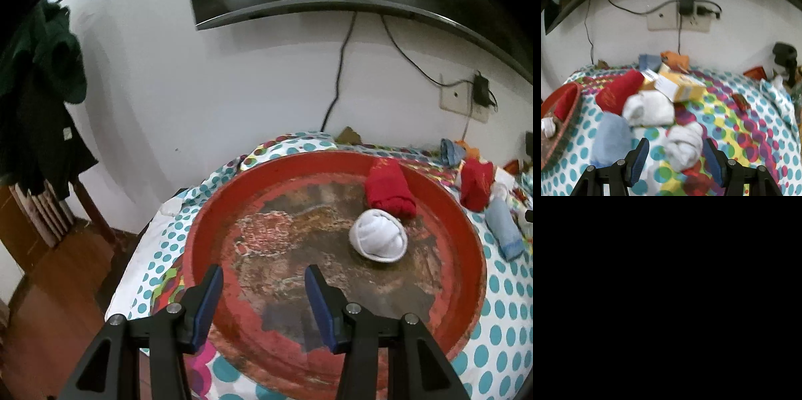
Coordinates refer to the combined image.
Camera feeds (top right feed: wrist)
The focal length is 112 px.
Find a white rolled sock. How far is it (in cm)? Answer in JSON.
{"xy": [649, 110], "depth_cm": 16.2}
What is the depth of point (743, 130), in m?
0.175
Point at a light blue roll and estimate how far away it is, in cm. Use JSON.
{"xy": [611, 137], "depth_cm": 13.1}
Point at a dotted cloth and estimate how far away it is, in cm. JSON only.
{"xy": [731, 142], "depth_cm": 16.1}
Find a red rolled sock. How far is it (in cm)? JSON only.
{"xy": [618, 94], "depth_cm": 16.8}
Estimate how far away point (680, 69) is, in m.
0.238
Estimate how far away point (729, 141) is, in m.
0.164
